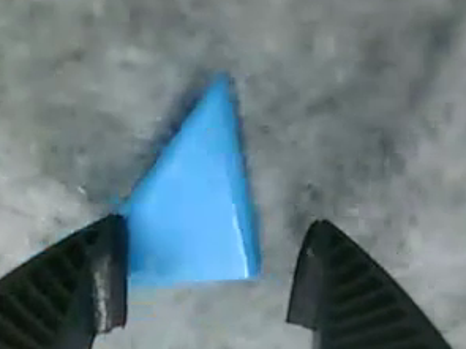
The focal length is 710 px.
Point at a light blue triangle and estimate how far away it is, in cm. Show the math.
Position in the image: (198, 199)
Edges: (133, 190), (245, 175)
Apparent size = √((245 - 133)² + (190 - 175)²) = 113 px
Real size ≈ 1.9 cm
Distance = focal length · real size / apparent size = 710 · 1.9 / 113 = 11.9 cm
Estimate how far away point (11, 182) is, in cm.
12.3
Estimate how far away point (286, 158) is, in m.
0.119
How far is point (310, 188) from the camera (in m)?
0.122
